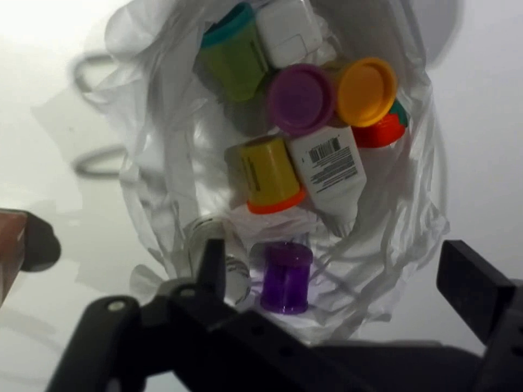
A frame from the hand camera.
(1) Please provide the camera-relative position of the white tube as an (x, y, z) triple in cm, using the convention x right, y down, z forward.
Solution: (6.2, -2.4, 34.0)
